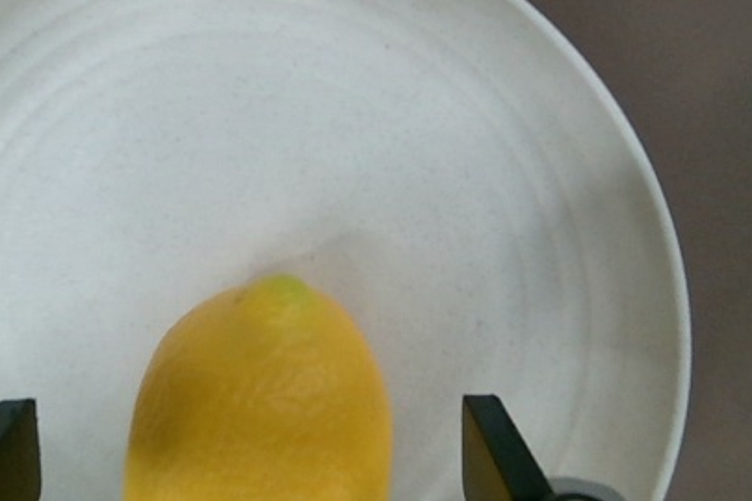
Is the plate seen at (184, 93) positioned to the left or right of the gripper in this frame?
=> left
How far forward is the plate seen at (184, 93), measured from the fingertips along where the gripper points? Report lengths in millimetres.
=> ~30 millimetres
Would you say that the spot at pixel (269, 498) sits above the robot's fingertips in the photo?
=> no
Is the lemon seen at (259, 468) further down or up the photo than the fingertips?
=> down
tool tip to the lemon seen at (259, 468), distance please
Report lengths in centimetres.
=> ~2.7 centimetres
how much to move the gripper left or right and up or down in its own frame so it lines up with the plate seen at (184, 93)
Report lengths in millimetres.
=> left by 18 millimetres, up by 71 millimetres
